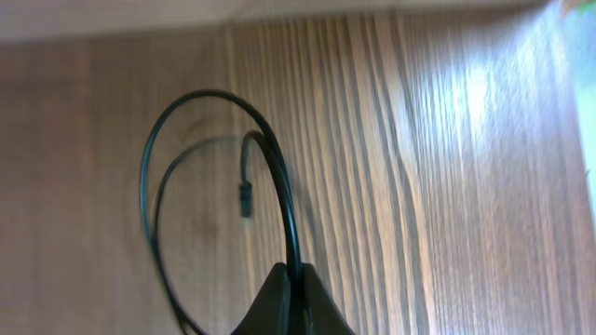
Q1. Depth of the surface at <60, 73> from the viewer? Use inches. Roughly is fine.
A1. It's roughly 10 inches from the lens.

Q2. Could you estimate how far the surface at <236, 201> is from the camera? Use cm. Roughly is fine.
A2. About 25 centimeters from the camera.

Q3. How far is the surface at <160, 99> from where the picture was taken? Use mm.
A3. Depth: 253 millimeters.

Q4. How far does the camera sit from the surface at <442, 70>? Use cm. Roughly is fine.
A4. The camera is 26 centimeters from the surface at <442, 70>.

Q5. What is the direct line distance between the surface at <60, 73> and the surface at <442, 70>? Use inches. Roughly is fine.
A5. About 13 inches.

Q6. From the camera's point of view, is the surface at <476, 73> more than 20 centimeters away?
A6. Yes.

